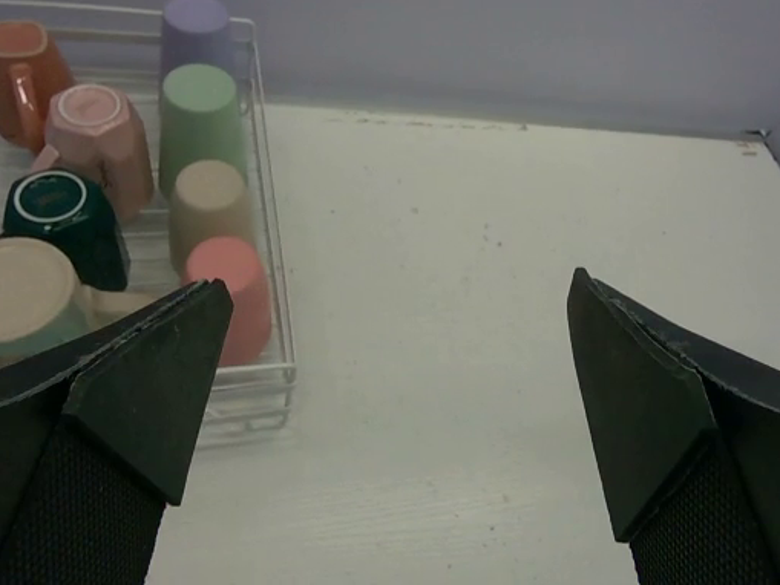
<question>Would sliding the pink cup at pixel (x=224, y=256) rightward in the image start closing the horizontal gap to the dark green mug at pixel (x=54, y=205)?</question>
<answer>no</answer>
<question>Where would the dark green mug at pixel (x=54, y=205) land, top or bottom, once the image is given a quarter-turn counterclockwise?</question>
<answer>bottom</answer>
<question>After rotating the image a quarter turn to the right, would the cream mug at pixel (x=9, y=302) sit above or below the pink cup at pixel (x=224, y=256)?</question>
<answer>above</answer>
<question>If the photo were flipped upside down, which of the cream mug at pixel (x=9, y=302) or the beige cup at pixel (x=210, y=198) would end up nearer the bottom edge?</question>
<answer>the beige cup</answer>
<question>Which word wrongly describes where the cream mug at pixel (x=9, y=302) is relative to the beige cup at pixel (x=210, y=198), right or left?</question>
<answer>right</answer>
